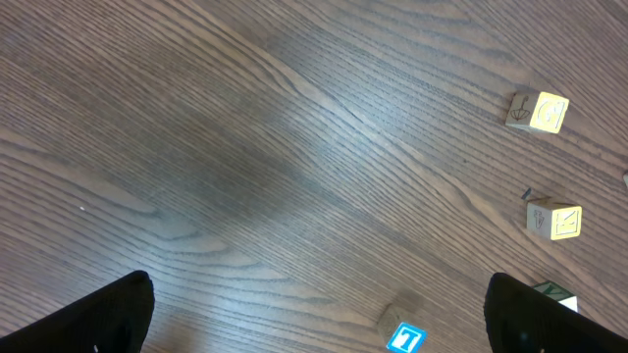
- gripper advance to level with the blue block (meters): 0.130
- left or right from the gripper to the blue block: right
- fingers-to-blue block vertical offset, gripper frame (meters; use signs: + is down): 0.193
